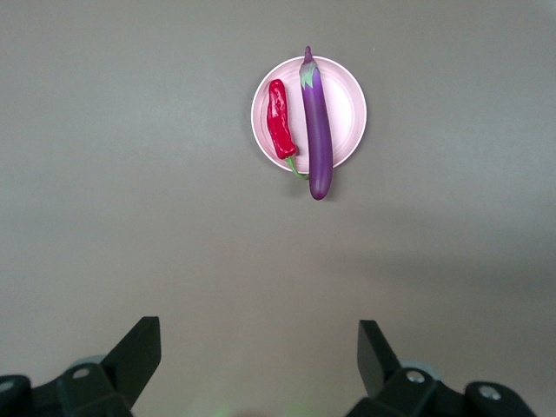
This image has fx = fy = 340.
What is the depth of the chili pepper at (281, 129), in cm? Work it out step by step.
Physical size ≈ 15.8 cm
Edge pixels: (270, 83), (293, 173)
Size in the image = √((293 − 270)² + (173 − 83)²) = 93 px
Depth = focal length × physical size ÷ size in the image = 340 × 15.8 ÷ 93 = 57.8 cm
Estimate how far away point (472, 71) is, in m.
0.58
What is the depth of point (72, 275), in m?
0.68
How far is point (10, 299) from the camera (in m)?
0.70
